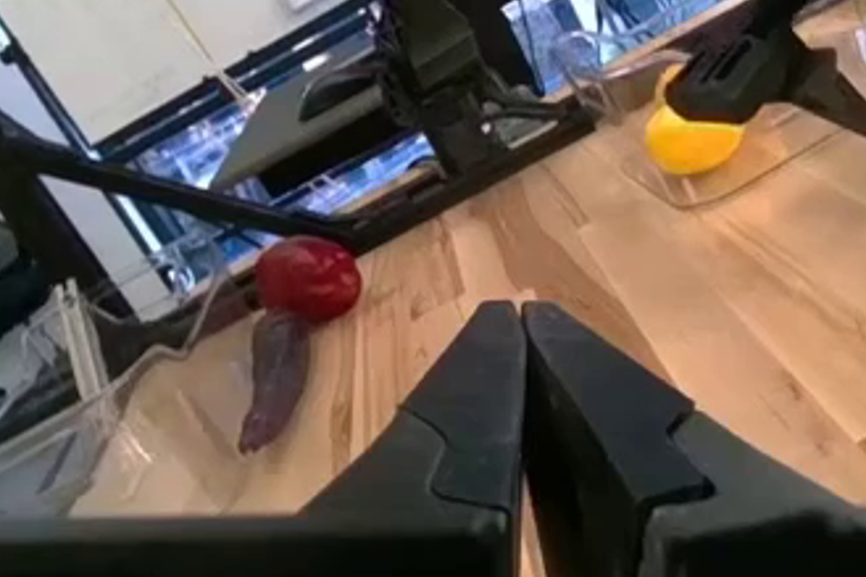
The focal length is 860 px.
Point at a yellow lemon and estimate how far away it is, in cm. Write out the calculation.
Position in the image: (688, 146)
Edge pixels: (645, 134), (729, 157)
Span in pixels = √((729 − 645)² + (157 − 134)²) = 87 px
True span ≈ 5.5 cm
Depth = focal length × true span / span in pixels = 860 × 5.5 / 87 = 54.4 cm
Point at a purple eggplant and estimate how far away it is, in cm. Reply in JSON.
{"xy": [280, 330], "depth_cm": 64.4}
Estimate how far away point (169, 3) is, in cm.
316.8
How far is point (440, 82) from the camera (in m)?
0.722
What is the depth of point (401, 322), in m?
0.606
